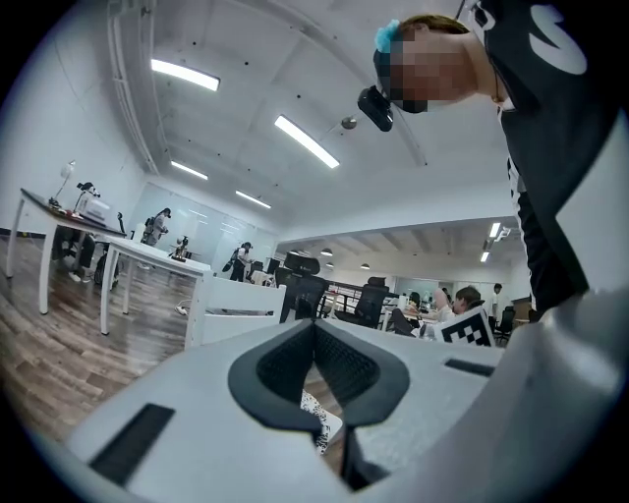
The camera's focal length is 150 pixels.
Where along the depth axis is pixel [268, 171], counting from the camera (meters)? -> 4.11
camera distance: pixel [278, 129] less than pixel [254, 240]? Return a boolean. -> True
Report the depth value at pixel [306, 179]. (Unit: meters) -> 4.15
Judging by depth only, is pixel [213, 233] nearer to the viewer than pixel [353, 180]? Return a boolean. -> False
